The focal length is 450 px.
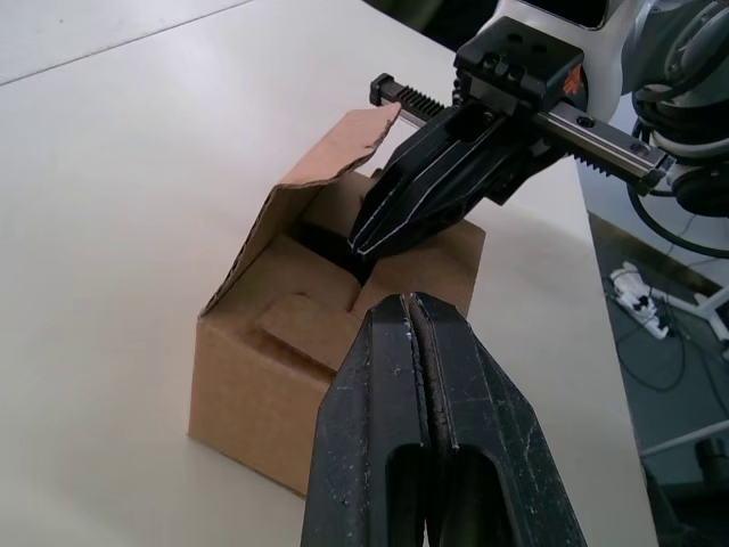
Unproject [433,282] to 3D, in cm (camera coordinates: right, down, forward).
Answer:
(2.2, 0.4, 14.8)

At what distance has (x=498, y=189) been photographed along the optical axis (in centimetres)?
17.1

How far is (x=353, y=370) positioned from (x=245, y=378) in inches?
2.50

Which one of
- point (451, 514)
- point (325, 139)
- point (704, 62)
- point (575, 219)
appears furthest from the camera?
point (575, 219)

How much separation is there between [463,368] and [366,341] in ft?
0.057

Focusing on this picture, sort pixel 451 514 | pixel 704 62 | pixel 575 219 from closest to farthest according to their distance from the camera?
pixel 451 514 → pixel 704 62 → pixel 575 219

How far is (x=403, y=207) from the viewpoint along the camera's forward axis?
0.469 ft

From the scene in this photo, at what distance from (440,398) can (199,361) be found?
0.084 meters

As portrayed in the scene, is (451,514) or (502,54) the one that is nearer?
(451,514)

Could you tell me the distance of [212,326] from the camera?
0.116 m

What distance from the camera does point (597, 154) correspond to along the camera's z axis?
15.0 centimetres

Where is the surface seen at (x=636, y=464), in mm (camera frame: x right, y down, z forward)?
(138, 99, 226)

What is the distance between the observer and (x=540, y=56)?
5.91 inches

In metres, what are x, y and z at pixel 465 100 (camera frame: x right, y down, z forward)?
(0.037, -0.063, 0.166)

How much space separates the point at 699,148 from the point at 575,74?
0.146 metres

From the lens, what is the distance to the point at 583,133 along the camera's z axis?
150 millimetres

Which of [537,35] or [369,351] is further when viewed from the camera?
[537,35]

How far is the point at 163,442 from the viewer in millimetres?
152

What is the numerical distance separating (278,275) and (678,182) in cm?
26.6

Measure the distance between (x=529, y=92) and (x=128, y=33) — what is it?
13.48 inches

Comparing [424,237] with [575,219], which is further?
[575,219]

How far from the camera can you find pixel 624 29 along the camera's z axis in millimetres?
156

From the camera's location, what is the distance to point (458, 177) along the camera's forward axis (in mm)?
149
